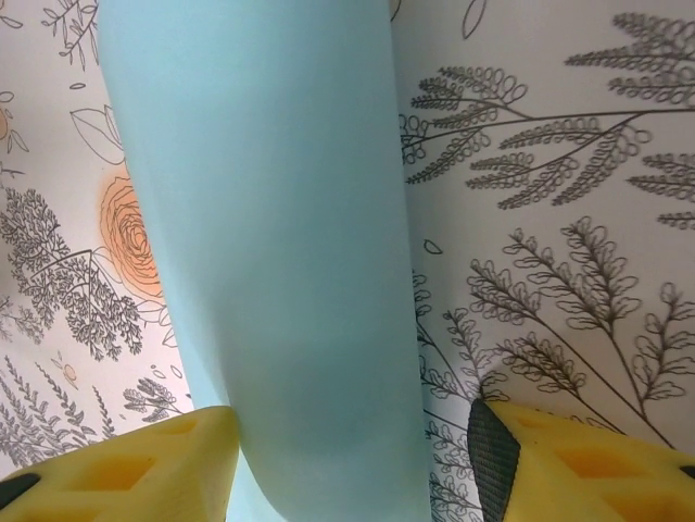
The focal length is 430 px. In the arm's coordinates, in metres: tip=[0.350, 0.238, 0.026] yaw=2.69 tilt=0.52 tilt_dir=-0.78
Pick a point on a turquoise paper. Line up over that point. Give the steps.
Turquoise paper: at (254, 106)
Where the gripper would land: (356, 422)
Offset right in the image: about -0.012 m
Offset up in the image: about 0.065 m
Image right, in the arm's axes = (cos(yaw), sin(yaw)) = (cos(2.69), sin(2.69)) = (-0.900, 0.436)
Image up, in the arm's axes = (-sin(yaw), cos(yaw)) = (-0.436, -0.900)
Move = offset right * image right + offset up * image up = -0.012 * (-0.900, 0.436) + 0.065 * (-0.436, -0.900) = (-0.018, -0.064) m
New position = tip + move = (0.350, 0.238) + (-0.018, -0.064) = (0.332, 0.174) m
Length of the move = sqrt((-0.018)^2 + (-0.064)^2) = 0.066 m
Lined up already (within 0.02 m)? 0.066 >= 0.02, so no
